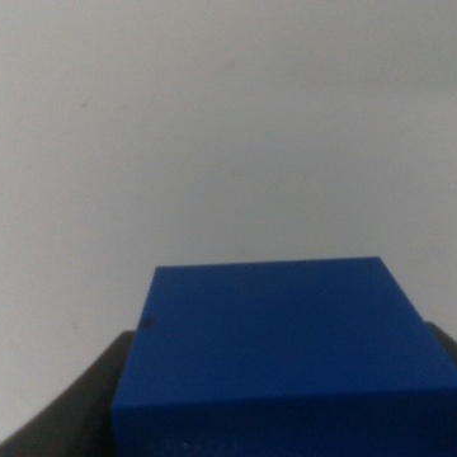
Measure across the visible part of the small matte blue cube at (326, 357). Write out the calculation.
Physical size ~ 5.7 cm
Endpoints: (128, 357), (447, 357)
Size in the image = 447 - 128 = 319 px
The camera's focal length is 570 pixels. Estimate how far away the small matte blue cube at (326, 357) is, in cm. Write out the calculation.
Distance from the camera = focal length * physical size / size in the image = 570 * 5.7 / 319 = 10.2 cm
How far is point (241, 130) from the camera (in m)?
0.203
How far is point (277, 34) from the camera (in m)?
0.196
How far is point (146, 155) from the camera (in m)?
0.203
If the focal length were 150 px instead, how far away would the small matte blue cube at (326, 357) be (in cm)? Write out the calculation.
Distance from the camera = focal length * physical size / size in the image = 150 * 5.7 / 319 = 2.7 cm
